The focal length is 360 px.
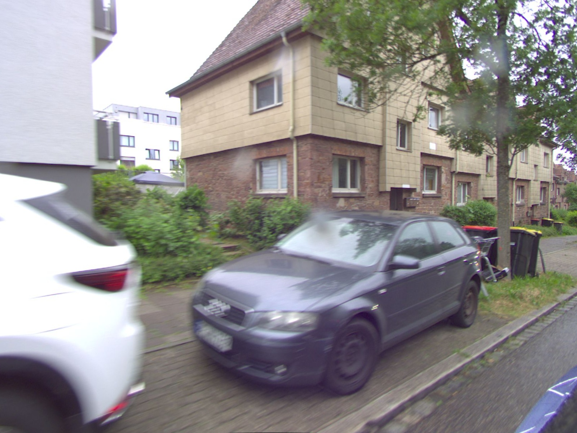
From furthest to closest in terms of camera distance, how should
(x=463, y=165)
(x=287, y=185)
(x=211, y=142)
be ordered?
(x=463, y=165)
(x=211, y=142)
(x=287, y=185)

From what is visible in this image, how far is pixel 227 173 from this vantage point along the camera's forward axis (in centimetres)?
1390

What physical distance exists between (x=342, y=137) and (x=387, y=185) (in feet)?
8.98

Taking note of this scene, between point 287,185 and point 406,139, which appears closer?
point 287,185

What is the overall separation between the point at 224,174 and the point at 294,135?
13.9 feet

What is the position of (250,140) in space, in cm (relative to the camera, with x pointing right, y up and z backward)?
(-136, 254, -1246)

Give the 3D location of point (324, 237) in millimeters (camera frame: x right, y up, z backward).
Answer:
(464, -267, -4774)

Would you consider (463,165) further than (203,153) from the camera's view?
Yes

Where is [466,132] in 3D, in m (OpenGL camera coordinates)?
(4.06, 1.85, -8.34)

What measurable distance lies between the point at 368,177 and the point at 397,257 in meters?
8.43

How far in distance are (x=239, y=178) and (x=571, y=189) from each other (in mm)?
51124

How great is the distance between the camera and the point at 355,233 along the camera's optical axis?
506 centimetres

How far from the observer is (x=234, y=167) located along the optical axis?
13492 millimetres

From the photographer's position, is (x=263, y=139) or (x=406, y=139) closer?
(x=263, y=139)

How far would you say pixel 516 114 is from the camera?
6.87 m

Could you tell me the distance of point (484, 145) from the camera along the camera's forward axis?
25.3 ft

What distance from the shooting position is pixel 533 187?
86.2 feet

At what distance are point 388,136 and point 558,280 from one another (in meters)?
6.98

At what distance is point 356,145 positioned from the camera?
12.1 metres

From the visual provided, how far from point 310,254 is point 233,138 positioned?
9235 mm

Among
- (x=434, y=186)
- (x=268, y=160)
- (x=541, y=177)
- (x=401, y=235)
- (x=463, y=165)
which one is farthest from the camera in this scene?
(x=541, y=177)

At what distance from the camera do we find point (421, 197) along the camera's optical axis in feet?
50.3

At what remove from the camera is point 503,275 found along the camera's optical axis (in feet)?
23.7
